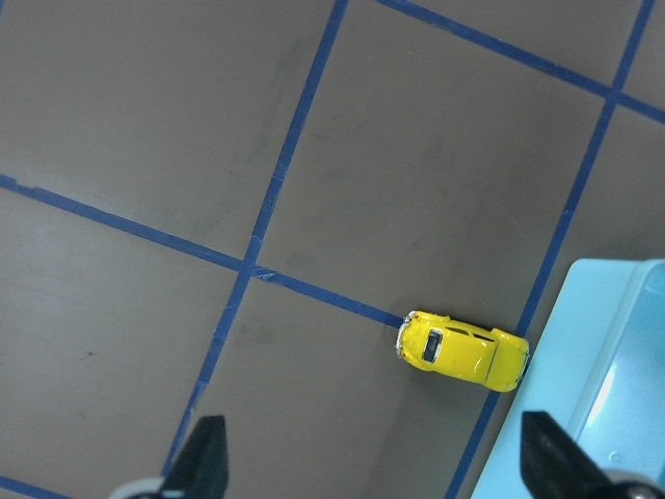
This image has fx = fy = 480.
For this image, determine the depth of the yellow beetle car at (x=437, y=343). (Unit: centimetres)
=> 37.6 centimetres
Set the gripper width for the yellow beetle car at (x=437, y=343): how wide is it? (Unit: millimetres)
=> 43 millimetres
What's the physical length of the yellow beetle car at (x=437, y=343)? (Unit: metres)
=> 0.106 metres
